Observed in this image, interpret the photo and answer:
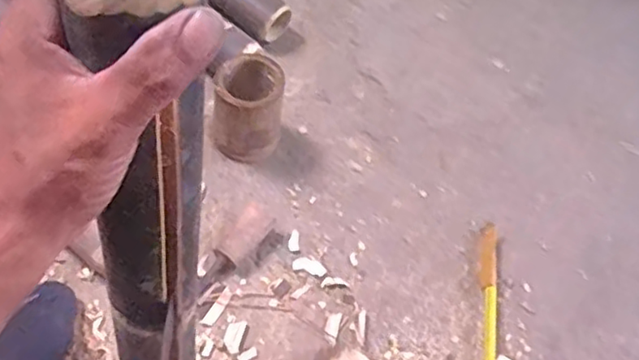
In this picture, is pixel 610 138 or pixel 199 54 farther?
pixel 610 138

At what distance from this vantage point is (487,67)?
1.014m

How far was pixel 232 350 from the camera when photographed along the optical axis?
2.342 ft

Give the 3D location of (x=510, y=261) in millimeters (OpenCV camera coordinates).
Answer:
(245, 107, 857)

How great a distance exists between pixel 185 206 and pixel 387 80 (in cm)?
66.4

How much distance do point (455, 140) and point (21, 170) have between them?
2.422ft

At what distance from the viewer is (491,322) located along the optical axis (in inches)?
31.26

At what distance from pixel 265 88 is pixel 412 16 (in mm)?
359

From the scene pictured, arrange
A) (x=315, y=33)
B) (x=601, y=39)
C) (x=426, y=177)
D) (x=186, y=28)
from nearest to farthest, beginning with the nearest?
(x=186, y=28), (x=426, y=177), (x=315, y=33), (x=601, y=39)

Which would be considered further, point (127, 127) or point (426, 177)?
point (426, 177)

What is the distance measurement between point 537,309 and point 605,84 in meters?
0.410

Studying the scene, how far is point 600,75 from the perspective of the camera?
41.53 inches

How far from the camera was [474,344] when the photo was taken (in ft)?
2.584

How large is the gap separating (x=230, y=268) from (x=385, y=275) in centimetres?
19.6

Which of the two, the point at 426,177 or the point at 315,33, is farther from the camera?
the point at 315,33

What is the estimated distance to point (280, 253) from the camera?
0.789 meters

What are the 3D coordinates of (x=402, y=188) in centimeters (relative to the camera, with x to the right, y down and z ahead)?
(11.0, 1.3, 88.2)

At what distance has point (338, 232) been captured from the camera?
83.1 centimetres

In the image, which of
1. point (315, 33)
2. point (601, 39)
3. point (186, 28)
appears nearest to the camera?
point (186, 28)

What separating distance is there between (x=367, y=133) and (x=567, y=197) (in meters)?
0.287

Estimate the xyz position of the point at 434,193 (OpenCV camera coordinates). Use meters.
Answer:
(0.153, 0.019, 0.884)

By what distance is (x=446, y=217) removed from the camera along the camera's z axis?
0.870 m

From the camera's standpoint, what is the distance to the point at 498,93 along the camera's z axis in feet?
3.226
